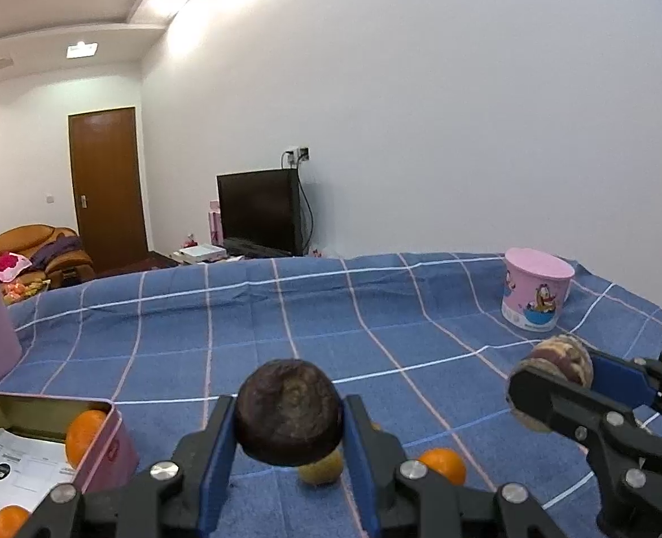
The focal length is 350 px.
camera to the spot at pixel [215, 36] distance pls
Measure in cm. 209.4cm.
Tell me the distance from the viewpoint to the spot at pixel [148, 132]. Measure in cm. 351.8cm.
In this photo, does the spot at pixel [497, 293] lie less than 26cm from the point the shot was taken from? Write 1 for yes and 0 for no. 0
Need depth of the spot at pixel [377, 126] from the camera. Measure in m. 1.368m.
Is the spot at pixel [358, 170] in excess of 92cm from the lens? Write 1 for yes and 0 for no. 1
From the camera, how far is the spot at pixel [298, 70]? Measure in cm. 160.9cm.
